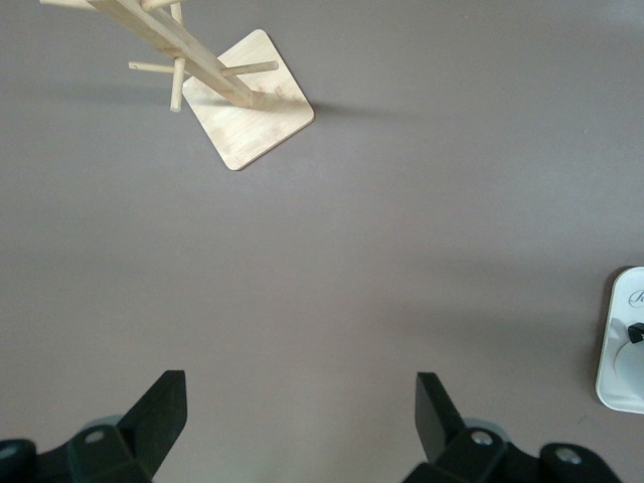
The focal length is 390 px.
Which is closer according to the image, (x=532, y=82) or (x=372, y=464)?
(x=532, y=82)

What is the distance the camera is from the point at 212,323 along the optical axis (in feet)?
2.160

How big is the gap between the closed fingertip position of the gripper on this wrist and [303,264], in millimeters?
466

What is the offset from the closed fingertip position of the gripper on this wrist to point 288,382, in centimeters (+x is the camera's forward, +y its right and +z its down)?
(48.9, -5.2, 16.8)

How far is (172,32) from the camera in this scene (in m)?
0.355

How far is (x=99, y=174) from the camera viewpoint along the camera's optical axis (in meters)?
0.654

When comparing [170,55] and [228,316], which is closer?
[170,55]

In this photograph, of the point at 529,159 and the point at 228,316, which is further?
the point at 228,316

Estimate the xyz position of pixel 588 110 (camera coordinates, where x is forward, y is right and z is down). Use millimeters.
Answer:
(554, 377, -195)

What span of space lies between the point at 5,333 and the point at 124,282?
261mm

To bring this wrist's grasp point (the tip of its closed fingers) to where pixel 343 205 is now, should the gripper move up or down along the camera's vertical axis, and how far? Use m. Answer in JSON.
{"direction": "up", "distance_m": 0.125}

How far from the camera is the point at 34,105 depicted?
2.148ft

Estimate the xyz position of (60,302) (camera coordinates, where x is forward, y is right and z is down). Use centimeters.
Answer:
(68.9, -47.1, 10.1)

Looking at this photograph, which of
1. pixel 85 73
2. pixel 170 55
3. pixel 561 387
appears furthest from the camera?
pixel 85 73

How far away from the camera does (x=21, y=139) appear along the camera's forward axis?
66.4 centimetres

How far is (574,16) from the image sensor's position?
0.543 m

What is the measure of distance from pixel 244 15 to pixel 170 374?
61.2cm

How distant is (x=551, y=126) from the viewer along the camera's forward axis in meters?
0.562

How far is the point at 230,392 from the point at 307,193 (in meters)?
0.365

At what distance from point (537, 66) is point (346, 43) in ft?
0.916

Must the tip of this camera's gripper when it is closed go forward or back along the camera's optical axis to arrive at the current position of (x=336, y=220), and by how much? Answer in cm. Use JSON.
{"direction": "forward", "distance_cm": 45.1}

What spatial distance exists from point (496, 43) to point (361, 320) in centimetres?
45.9

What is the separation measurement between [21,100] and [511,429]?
38.42 inches

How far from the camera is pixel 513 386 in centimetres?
60.8

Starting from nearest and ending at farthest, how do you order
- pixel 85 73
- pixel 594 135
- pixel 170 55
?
pixel 170 55 → pixel 594 135 → pixel 85 73

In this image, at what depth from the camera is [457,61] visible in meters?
0.569

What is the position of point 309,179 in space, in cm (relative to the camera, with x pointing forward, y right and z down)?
(61.3, -2.5, -10.4)
